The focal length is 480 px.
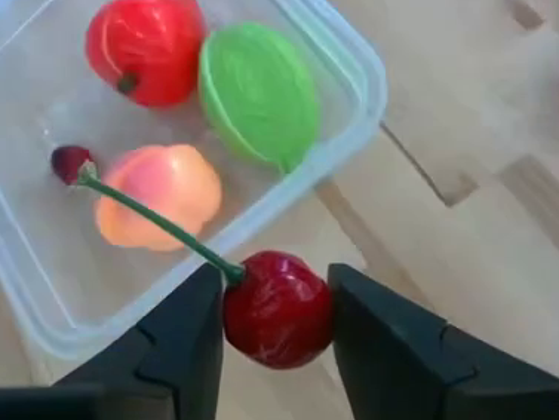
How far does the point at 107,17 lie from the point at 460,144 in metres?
0.173

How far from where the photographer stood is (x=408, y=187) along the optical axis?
23.1cm

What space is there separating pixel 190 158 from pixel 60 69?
5.16 inches

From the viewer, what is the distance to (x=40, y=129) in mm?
277

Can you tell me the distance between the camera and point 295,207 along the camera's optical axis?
240 millimetres

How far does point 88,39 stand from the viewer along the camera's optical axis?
0.712 feet

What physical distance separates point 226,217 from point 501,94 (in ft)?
0.466

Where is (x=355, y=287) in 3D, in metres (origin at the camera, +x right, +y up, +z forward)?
(0.014, -0.014, 0.093)

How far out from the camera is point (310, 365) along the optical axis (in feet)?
0.745

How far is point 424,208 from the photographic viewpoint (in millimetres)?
228

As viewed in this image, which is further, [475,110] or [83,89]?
[83,89]

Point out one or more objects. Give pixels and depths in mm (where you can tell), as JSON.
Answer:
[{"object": "small dark cherry", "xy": [73, 163]}, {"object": "red cherry", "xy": [278, 313], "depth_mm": 93}]

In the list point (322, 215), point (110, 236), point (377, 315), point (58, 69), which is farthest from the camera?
point (58, 69)

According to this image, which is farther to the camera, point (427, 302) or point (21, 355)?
point (21, 355)

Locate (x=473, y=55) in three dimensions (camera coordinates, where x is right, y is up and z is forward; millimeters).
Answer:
(91, 73, 234)

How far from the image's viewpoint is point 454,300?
0.220 metres

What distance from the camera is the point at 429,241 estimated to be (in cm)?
22.5

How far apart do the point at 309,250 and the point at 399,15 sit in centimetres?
12.6
